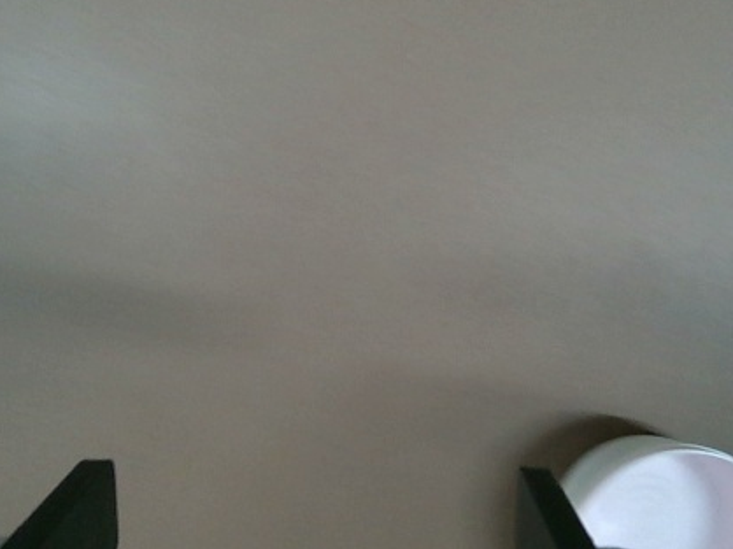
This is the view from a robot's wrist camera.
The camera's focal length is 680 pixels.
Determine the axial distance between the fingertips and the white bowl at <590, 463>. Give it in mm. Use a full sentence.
Ignoring sideways offset, the white bowl at <590, 463> is ahead of the fingertips along the gripper's pointing direction by 189 millimeters.
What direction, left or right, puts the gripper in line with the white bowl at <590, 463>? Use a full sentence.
To bring the tool in line with the white bowl at <590, 463>, nudge it right.
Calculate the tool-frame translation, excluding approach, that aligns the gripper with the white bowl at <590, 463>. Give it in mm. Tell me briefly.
It's 132 millimeters to the right and 69 millimeters down.
